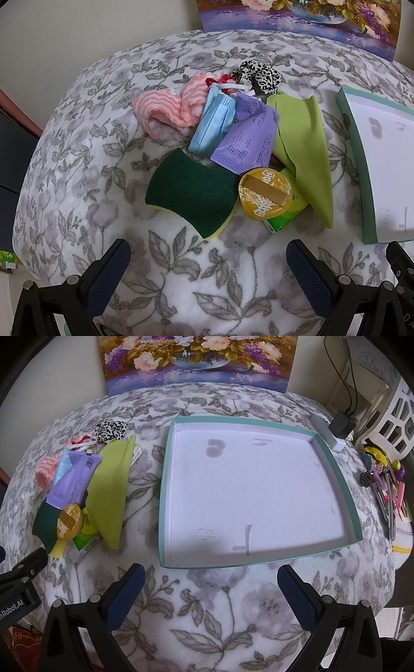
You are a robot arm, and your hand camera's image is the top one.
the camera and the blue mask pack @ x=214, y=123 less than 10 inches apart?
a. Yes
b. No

a. Yes

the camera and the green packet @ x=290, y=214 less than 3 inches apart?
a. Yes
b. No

b. No

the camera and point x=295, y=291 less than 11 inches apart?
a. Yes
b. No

a. Yes

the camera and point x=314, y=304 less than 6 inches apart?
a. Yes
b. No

a. Yes

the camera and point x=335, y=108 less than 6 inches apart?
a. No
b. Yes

a. No

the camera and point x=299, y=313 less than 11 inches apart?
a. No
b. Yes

b. Yes

